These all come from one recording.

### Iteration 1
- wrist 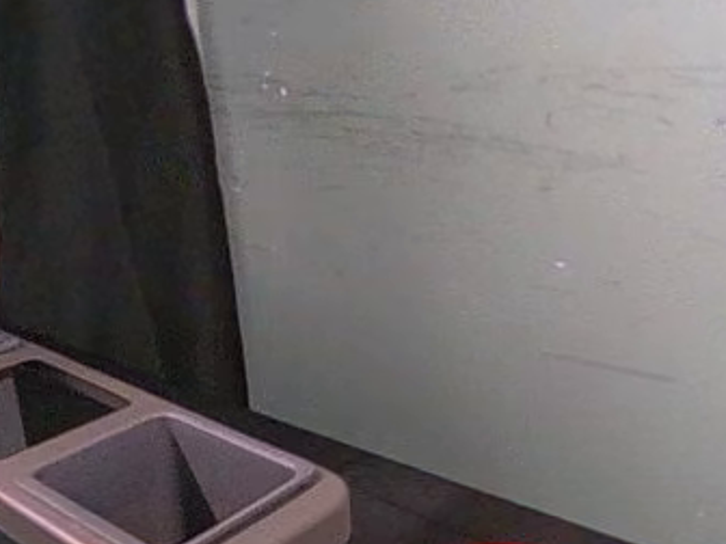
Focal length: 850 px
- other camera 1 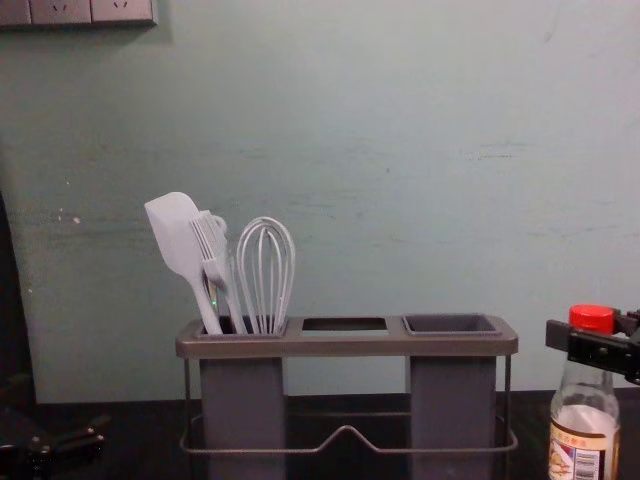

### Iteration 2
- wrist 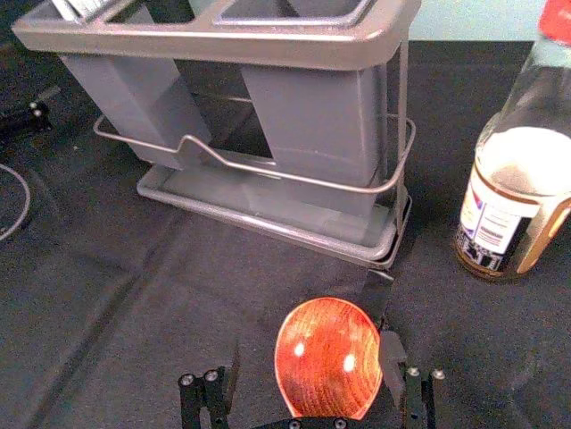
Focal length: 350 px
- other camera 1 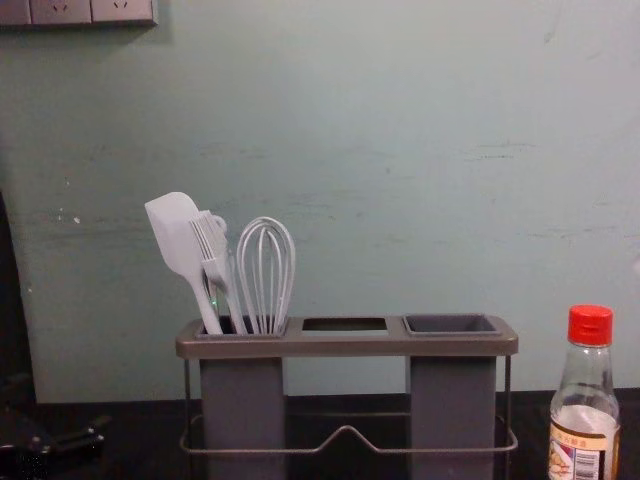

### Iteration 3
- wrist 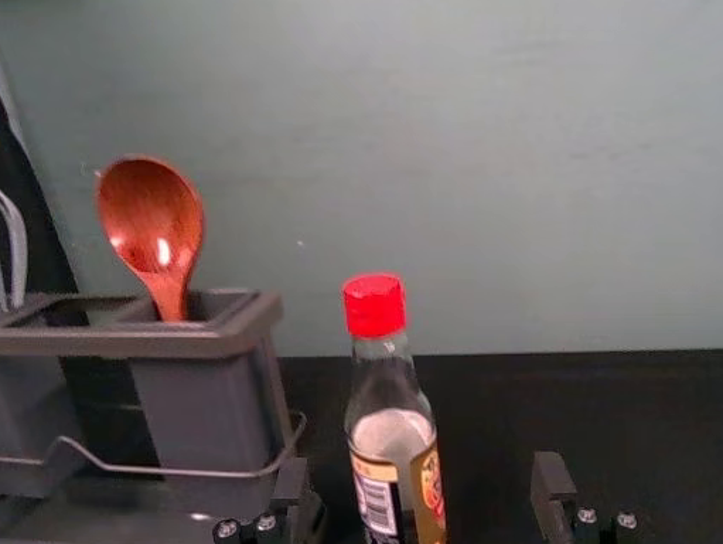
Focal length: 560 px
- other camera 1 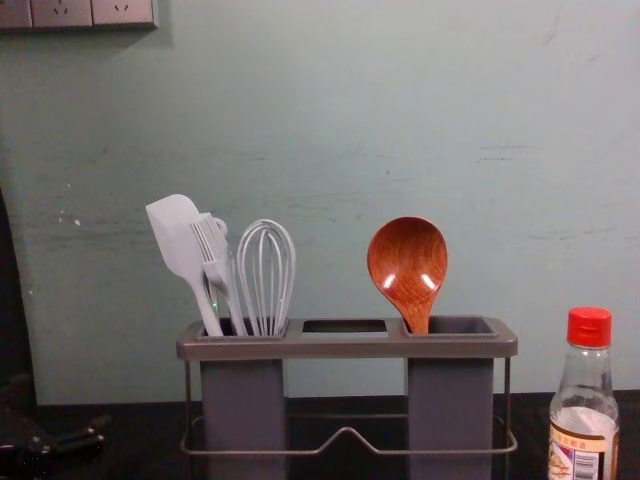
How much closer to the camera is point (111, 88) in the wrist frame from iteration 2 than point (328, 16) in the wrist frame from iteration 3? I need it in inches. 20.4
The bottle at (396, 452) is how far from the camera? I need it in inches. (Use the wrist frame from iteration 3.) 10.8
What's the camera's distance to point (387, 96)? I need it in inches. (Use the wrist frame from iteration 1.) 32.4
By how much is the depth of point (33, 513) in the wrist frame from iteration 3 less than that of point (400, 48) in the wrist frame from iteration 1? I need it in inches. 15.9
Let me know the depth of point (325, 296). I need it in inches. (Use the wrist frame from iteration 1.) 37.5
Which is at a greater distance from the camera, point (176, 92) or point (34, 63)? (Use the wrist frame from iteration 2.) point (34, 63)
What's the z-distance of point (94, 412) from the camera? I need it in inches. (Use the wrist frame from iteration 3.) 21.4
